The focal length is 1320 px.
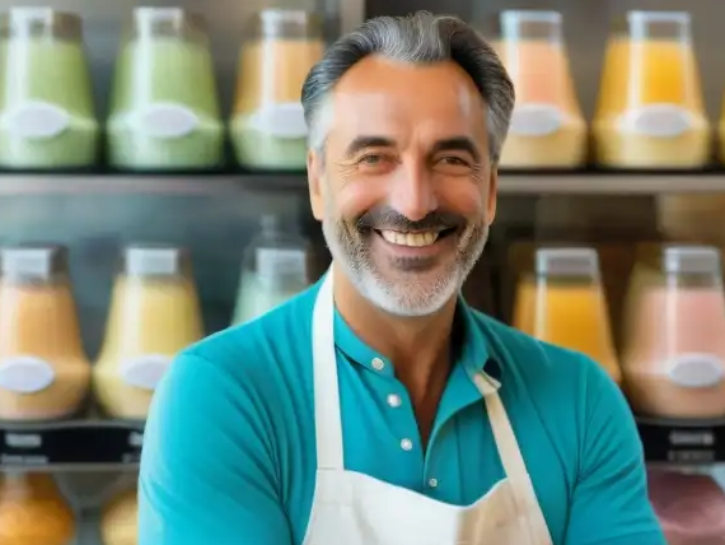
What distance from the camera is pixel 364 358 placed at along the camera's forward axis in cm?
131

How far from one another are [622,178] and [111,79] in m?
0.91

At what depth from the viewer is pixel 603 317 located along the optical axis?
75.3 inches

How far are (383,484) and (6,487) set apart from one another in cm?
88

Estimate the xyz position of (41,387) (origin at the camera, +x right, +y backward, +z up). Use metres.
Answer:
(-0.45, -1.87, -0.16)

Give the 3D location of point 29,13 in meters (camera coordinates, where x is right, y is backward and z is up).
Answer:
(-0.47, -1.88, 0.37)

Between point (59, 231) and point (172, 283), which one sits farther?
point (59, 231)

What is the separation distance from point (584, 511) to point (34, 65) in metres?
1.03

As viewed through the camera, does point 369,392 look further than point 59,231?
No

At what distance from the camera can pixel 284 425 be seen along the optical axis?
127 cm

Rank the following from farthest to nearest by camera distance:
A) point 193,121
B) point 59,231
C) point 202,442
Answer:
point 59,231 → point 193,121 → point 202,442

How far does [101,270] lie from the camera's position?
2.24 meters

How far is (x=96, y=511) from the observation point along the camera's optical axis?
2084 mm

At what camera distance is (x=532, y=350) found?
1.41 metres

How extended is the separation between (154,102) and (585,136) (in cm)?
64

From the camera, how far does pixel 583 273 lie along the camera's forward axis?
1.89m

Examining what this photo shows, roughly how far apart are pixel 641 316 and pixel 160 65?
79cm

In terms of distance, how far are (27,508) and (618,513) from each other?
975 mm

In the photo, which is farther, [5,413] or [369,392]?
[5,413]

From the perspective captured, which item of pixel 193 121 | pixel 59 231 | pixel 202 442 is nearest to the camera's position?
pixel 202 442

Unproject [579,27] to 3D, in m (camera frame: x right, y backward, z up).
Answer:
(0.37, -2.26, 0.42)

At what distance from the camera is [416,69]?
125 cm

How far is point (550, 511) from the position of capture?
52.1 inches
